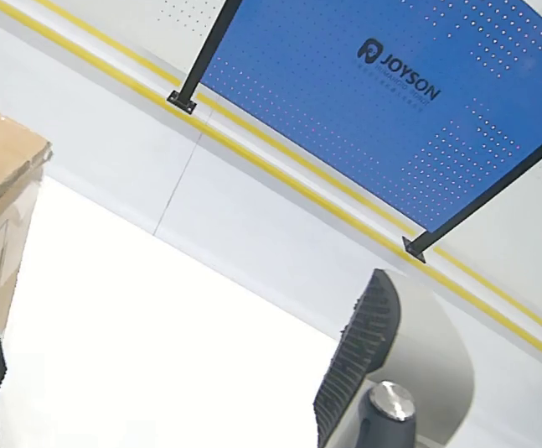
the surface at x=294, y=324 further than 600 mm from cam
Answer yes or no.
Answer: no
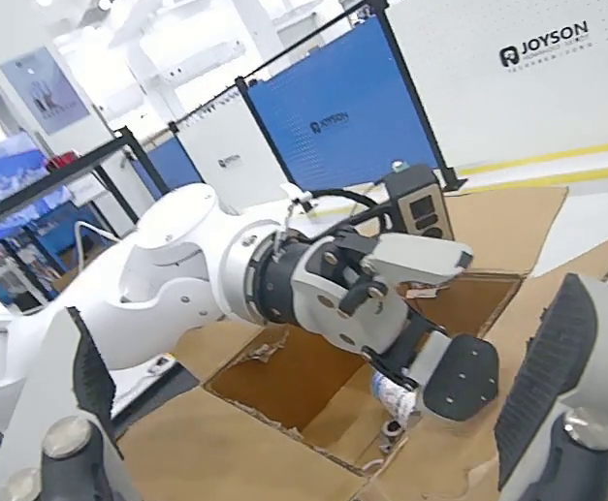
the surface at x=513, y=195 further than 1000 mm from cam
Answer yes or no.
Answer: no
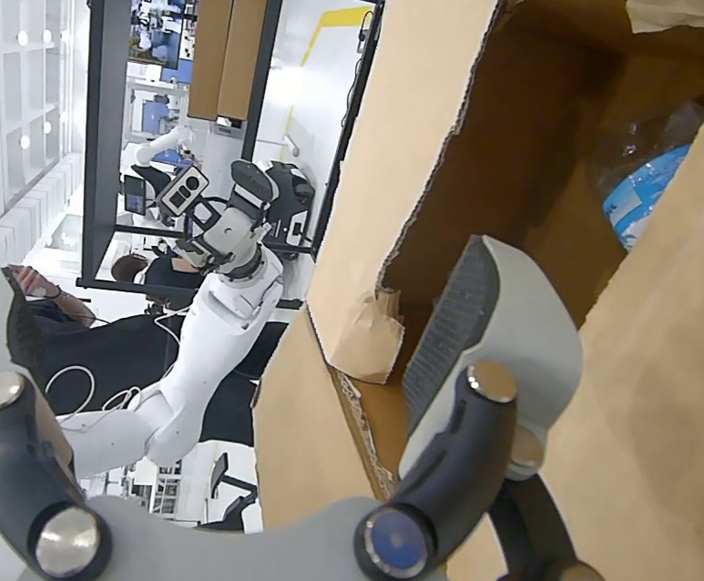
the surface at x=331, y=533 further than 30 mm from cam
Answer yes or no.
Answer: yes
